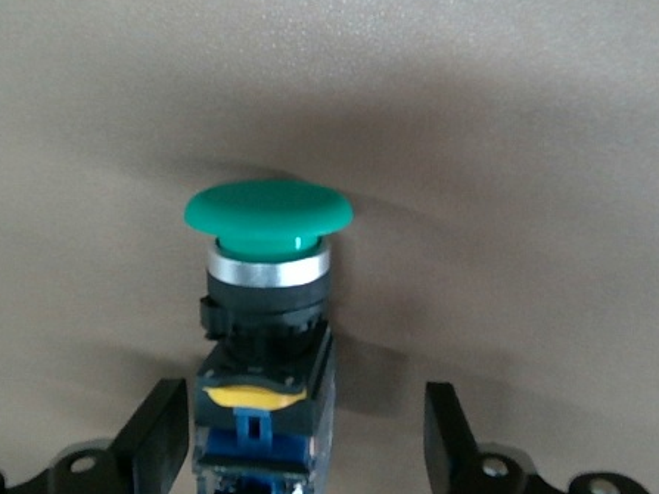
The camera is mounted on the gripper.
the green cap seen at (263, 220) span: 3.5 centimetres
